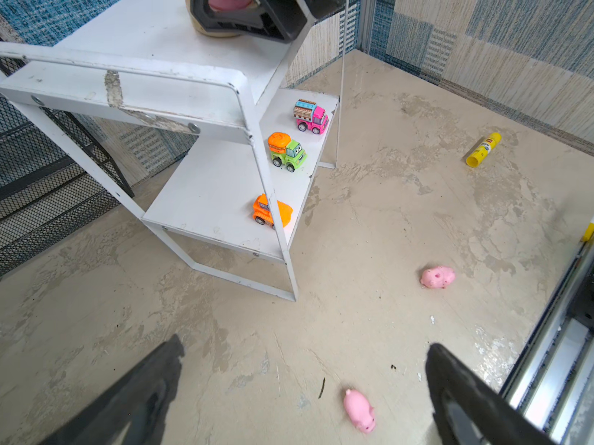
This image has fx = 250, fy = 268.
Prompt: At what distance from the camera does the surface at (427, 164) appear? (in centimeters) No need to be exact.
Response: 54 cm.

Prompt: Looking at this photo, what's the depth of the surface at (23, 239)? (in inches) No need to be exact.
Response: 19 in.

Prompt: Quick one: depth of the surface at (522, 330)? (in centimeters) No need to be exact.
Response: 37 cm.

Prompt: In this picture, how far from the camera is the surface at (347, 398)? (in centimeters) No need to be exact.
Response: 34 cm.

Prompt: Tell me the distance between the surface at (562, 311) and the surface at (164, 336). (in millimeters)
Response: 627 mm.

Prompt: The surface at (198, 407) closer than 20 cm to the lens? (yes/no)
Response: No.

